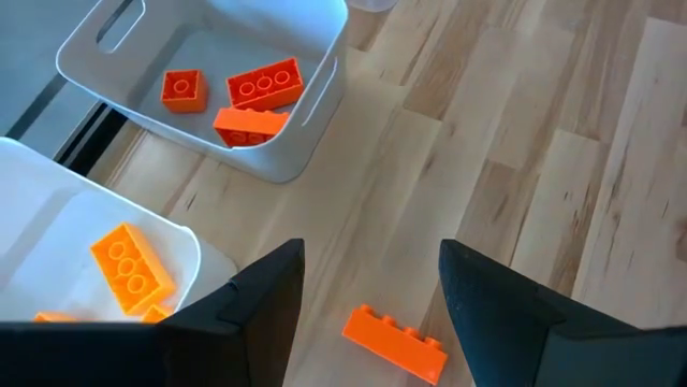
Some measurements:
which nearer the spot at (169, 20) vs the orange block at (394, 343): the orange block at (394, 343)
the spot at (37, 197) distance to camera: 28.1 centimeters
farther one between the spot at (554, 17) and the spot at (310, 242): the spot at (554, 17)
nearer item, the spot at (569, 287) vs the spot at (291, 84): the spot at (569, 287)
